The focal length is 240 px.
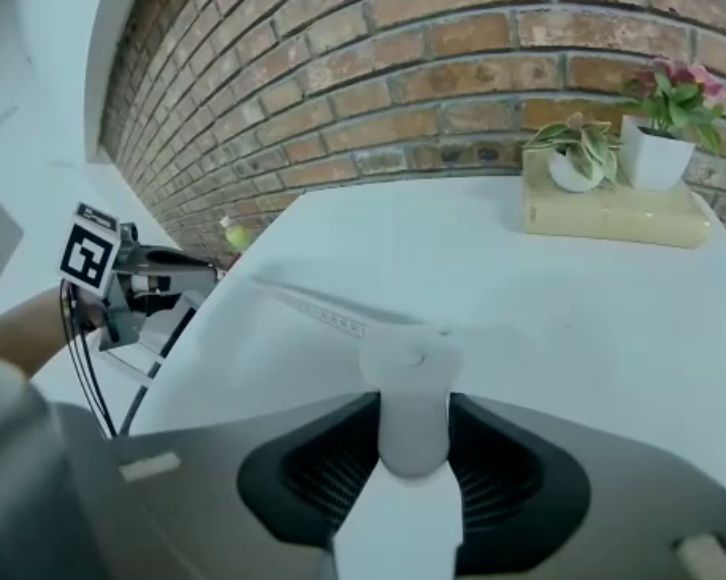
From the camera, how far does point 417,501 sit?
0.136 metres

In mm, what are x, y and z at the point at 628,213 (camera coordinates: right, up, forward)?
(259, 77, 140)

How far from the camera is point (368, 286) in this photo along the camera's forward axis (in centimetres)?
27.8

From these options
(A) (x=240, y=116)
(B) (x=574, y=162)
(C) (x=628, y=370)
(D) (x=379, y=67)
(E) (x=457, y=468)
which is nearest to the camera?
(E) (x=457, y=468)

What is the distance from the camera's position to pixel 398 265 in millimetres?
280

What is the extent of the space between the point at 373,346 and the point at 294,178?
21.72 inches

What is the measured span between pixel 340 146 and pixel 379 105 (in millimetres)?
122

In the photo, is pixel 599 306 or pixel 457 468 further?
pixel 599 306

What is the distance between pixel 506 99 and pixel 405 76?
0.151 meters

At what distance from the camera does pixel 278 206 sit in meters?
0.675

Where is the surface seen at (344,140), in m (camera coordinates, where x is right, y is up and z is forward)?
(-0.044, 0.280, 0.412)

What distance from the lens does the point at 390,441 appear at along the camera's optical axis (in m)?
0.099

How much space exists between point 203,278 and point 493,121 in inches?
17.70

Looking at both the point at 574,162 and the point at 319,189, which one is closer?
the point at 574,162

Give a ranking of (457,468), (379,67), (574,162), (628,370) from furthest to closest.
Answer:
(379,67)
(574,162)
(628,370)
(457,468)

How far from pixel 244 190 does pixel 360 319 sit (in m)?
0.653

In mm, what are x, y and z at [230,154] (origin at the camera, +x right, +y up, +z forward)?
(-377, 359, 587)

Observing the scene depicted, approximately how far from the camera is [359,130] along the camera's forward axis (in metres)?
0.383

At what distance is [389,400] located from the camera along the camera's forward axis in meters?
0.106

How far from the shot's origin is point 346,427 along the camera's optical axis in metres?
0.084

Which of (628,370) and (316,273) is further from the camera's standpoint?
(316,273)

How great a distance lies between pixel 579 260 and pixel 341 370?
26.2cm

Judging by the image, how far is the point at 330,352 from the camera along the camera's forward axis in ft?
0.792
